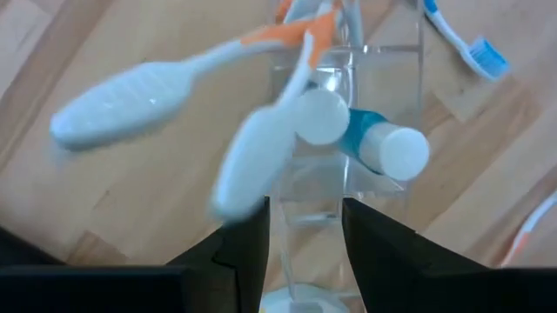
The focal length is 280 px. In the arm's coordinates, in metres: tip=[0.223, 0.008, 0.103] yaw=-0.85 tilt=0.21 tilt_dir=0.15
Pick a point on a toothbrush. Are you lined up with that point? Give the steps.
Toothbrush: at (484, 59)
Spot straight below the gripper: (279, 160)
Offset right in the image ≈ 0.137 m
Offset up in the image ≈ 0.070 m
Image right, in the arm's axes = (cos(yaw), sin(yaw)) = (cos(-0.85), sin(-0.85)) = (0.660, -0.751)
Image up, in the arm's axes = (-sin(yaw), cos(yaw)) = (0.751, 0.660)
Move = offset right × image right + offset up × image up = 0.137 × (0.660, -0.751) + 0.070 × (0.751, 0.660) = (0.143, -0.057) m
Target = tip + move = (0.223, 0.008) + (0.143, -0.057) = (0.366, -0.049) m
Length of the move = √(0.143² + (-0.057)²) = 0.154 m
Lined up (within 0.02 m)? 0.154 ≥ 0.02, so no
